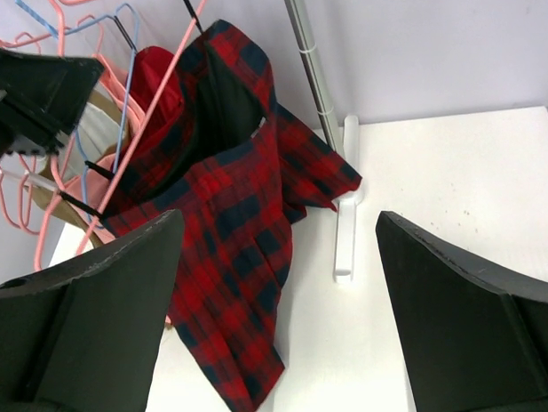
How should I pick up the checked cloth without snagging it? Pinch a loose fold away from the wires and lift it gently so it doesn't catch.
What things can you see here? I can see a red and dark plaid cloth, pink and blue coated wires, a metal pole with a white foot, other bits of fabric, a white surface and dark gripper fingers.
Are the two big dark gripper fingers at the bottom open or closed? They are open, with a wide gap between them.
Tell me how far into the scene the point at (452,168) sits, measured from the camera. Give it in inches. 26.7 inches
